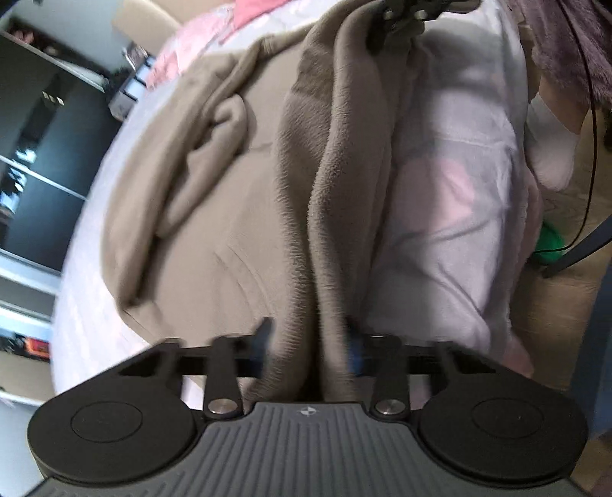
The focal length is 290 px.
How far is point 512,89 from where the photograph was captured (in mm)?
218

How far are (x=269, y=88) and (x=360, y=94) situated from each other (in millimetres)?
284

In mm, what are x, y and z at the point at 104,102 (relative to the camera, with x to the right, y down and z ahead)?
(-1783, -1290, 1711)

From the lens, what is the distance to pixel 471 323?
6.32 inches

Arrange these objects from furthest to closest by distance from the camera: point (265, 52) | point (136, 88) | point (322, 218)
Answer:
point (136, 88) → point (265, 52) → point (322, 218)

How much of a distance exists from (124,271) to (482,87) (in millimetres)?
467

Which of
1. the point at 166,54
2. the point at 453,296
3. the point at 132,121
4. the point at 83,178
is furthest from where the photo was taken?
the point at 83,178

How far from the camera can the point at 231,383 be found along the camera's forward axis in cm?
7.0

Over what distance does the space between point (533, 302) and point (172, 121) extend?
0.794 m

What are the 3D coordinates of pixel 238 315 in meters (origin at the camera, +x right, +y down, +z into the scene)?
(-0.063, 0.055, 0.238)

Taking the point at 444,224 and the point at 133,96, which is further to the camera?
the point at 133,96

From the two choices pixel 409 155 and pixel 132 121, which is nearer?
pixel 409 155

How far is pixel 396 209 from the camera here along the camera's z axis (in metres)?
0.208

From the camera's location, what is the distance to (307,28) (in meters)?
0.362

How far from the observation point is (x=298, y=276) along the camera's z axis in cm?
11.3

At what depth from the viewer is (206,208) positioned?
0.332m

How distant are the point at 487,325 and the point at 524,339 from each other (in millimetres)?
498

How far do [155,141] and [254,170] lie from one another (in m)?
0.223

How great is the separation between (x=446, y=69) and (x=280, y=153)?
0.233m

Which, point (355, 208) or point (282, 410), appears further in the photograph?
point (355, 208)

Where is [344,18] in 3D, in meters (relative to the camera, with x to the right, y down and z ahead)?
(0.022, -0.154, 0.139)

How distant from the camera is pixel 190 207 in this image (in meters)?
0.342

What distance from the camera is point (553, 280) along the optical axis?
465 millimetres
